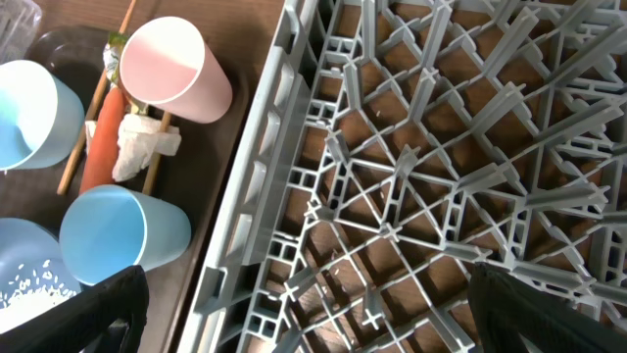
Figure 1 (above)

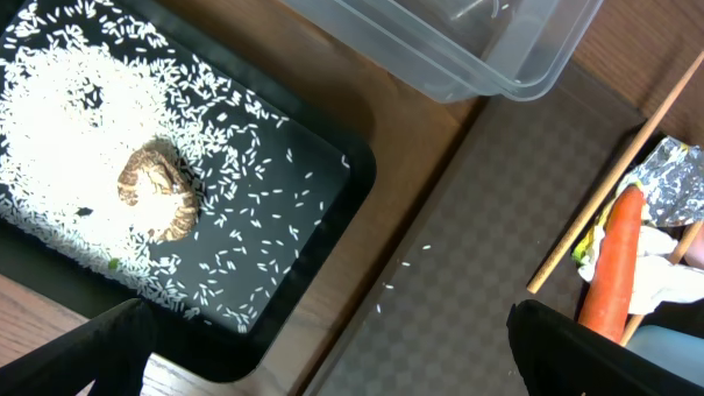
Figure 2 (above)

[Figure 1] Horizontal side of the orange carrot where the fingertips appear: right
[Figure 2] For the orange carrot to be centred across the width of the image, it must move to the left.
